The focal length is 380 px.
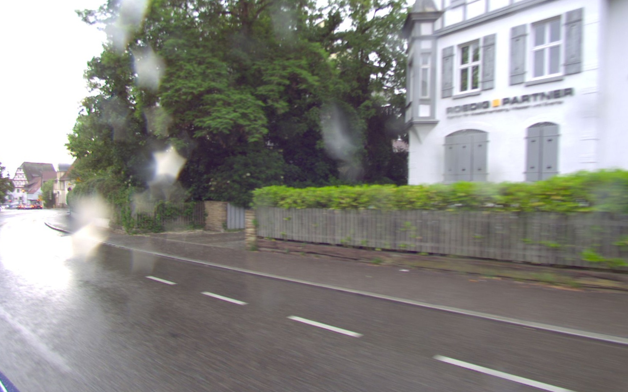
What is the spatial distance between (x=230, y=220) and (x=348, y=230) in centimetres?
834

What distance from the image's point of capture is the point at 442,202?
7237 millimetres

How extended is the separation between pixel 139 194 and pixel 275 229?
10234 mm

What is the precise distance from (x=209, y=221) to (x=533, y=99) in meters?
13.3

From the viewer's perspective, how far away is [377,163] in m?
23.5

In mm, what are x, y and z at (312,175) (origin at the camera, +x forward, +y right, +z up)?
(19755, -108, 1025)

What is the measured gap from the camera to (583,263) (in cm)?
590

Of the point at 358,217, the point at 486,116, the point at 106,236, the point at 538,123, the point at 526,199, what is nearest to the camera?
the point at 526,199

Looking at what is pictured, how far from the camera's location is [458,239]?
7290mm

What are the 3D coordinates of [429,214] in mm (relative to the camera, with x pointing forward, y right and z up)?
(7290, 2186, -344)

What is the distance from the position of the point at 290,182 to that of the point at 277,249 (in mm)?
9233

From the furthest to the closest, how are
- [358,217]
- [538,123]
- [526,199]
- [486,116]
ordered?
[486,116]
[538,123]
[358,217]
[526,199]

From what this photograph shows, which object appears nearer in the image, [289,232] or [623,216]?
[623,216]

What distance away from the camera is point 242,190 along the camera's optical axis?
15.7 m

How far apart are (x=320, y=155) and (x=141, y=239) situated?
9292 mm

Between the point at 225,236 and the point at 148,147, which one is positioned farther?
the point at 148,147

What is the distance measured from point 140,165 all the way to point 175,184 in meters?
2.57

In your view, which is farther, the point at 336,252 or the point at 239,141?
the point at 239,141

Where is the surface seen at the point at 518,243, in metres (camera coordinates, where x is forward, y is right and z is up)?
(6.44, 3.39, -0.76)

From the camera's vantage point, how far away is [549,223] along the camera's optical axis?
609 cm

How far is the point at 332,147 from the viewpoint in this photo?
20.0 metres

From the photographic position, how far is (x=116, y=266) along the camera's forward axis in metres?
17.1

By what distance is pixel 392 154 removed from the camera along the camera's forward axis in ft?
78.8
